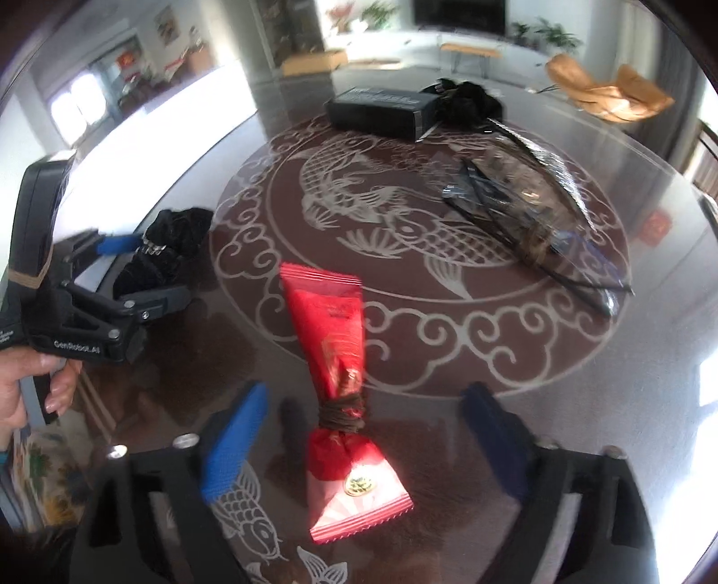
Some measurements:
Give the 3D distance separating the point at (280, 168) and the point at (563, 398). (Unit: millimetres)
265 mm
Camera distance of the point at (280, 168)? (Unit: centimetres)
21.9 cm
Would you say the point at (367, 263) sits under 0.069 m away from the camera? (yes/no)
No
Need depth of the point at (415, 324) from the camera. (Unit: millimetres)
128 mm
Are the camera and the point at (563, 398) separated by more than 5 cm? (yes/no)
Yes
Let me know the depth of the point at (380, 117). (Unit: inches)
7.8 in
